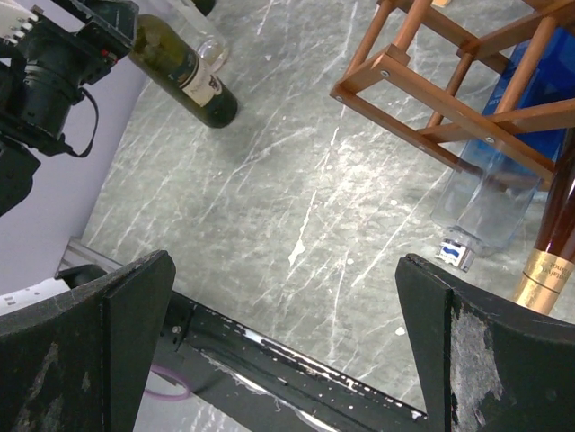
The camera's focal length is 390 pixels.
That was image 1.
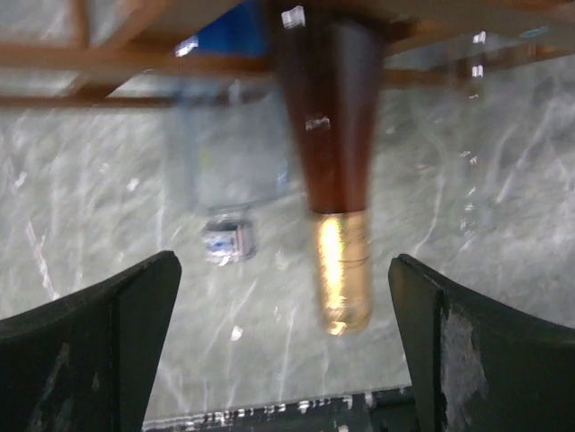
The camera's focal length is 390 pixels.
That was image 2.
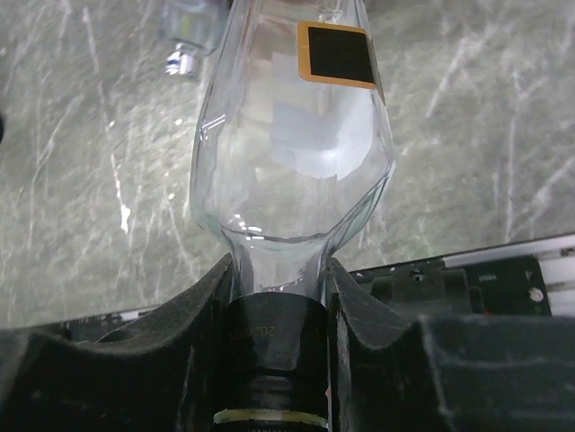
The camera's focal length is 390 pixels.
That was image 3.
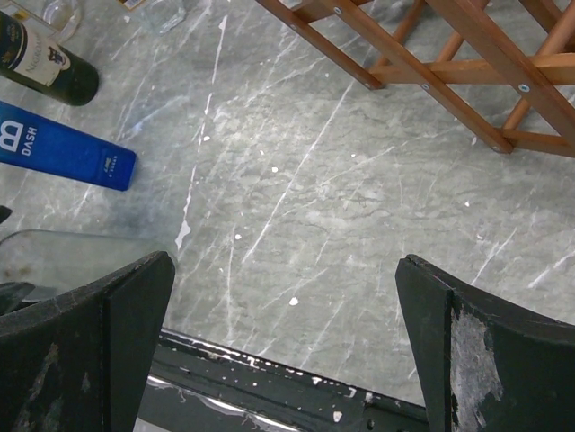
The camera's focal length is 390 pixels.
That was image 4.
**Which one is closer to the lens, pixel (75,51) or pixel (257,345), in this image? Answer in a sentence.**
Checking pixel (75,51) against pixel (257,345), the one with less depth is pixel (257,345).

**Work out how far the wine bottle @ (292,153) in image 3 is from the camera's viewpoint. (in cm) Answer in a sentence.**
Relative to the camera, the wine bottle @ (292,153) in image 3 sits at a depth of 13 cm.

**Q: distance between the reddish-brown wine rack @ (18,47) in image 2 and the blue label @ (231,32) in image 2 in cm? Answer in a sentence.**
The segment joining the reddish-brown wine rack @ (18,47) in image 2 and the blue label @ (231,32) in image 2 has a length of 9 cm.

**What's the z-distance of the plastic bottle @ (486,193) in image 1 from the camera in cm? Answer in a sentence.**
Judging by eye, the plastic bottle @ (486,193) in image 1 is 36 cm from the camera.

